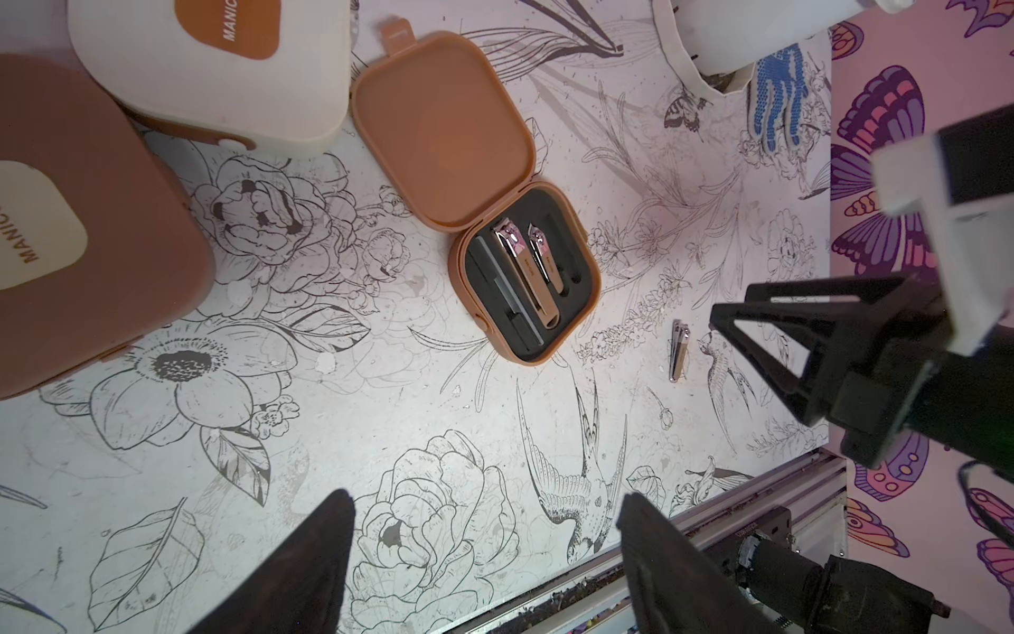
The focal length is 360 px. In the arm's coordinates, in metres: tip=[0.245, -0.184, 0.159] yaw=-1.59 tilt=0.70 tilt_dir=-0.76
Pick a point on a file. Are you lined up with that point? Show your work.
File: at (501, 276)
Spot straight below the gripper: (373, 403)
Offset right in the image ≈ 0.084 m
Offset up in the image ≈ 0.078 m
Image right, in the arm's axes = (cos(yaw), sin(yaw)) = (cos(-1.59), sin(-1.59)) = (-0.019, -1.000)
Image up, in the arm's axes = (-sin(yaw), cos(yaw)) = (1.000, -0.019)
Move = offset right × image right + offset up × image up = 0.084 × (-0.019, -1.000) + 0.078 × (1.000, -0.019) = (0.076, -0.085) m
New position = tip + move = (0.245, -0.184) + (0.076, -0.085) = (0.321, -0.269) m
Distance to move = √(0.076² + (-0.085)²) = 0.114 m
Lined up (within 0.02 m)? 0.114 ≥ 0.02, so no
